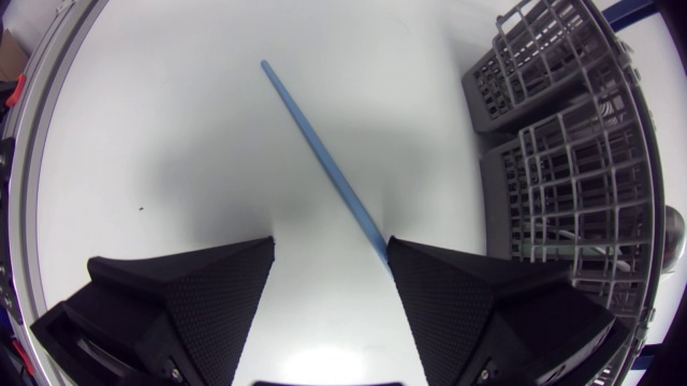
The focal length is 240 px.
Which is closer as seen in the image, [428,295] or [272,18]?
[428,295]

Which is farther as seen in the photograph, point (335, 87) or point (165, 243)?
point (335, 87)

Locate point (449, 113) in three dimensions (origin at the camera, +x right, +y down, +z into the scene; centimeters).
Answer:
(7.5, -4.4, 14.1)

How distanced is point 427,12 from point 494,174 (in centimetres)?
14.3

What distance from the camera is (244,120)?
121 millimetres

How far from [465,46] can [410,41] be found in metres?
0.055

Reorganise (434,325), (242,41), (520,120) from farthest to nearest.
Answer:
(242,41) → (520,120) → (434,325)

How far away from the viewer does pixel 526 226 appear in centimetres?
9.2

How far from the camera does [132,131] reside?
0.110 metres

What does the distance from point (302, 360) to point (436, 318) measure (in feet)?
0.271

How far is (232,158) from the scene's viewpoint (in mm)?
117

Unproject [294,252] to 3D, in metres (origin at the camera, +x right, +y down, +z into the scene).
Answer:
(-0.019, 0.035, 0.115)

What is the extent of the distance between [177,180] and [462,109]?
179mm

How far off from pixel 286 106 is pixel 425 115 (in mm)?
82

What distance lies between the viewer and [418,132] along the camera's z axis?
0.442 feet

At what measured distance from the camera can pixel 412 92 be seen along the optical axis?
139 millimetres

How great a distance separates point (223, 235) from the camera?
0.111 metres

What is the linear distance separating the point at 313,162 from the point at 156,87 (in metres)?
0.114

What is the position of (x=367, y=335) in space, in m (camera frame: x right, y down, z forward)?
(0.018, 0.084, 0.112)

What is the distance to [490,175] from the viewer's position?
124 mm

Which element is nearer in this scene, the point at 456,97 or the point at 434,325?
the point at 434,325

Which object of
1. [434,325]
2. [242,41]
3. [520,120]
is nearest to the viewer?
[434,325]

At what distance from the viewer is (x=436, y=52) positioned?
149 mm
